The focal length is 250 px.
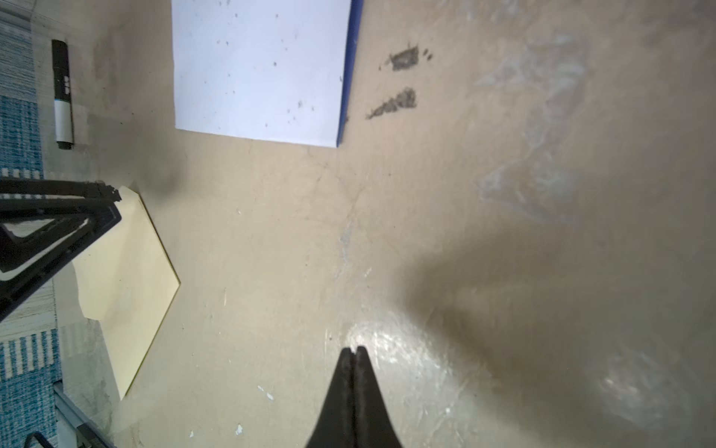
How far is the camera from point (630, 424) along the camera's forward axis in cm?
8.1

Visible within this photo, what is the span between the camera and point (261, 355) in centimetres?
17.3

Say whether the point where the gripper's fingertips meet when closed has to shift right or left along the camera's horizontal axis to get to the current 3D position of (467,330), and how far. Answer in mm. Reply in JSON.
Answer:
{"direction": "right", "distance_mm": 47}

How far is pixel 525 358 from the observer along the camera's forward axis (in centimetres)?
9.4

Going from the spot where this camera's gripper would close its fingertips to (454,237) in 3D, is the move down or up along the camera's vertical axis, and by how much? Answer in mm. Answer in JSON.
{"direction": "up", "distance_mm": 44}

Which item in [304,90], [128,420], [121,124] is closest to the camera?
[304,90]

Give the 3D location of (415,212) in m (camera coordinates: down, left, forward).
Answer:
(-0.004, -0.028, 0.114)

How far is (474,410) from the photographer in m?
0.104

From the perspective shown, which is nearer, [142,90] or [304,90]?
[304,90]

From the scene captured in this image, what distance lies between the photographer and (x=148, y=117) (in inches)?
9.72

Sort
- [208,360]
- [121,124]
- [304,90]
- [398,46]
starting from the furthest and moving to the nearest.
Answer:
[121,124] → [208,360] → [304,90] → [398,46]

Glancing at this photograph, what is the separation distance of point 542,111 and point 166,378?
0.353m

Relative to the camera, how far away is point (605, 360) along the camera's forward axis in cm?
8.3

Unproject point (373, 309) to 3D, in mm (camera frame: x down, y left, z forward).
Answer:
(41, -10, 127)

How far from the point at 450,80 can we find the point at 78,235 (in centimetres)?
23.8

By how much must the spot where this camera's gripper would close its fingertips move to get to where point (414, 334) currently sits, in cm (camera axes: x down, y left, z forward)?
(-0.2, -2.8, 2.1)

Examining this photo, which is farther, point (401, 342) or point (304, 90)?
point (304, 90)

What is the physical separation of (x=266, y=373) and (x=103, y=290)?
300mm

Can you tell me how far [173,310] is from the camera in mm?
237

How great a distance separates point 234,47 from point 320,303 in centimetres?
17.1

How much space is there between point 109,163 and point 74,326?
327 mm

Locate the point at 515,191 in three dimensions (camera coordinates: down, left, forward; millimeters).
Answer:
(-11, -60, 94)

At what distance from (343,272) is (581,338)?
0.321 feet

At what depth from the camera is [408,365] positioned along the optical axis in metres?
0.118

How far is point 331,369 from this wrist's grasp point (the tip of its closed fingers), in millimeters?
56

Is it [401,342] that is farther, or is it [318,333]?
[318,333]

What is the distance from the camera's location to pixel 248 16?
165 millimetres
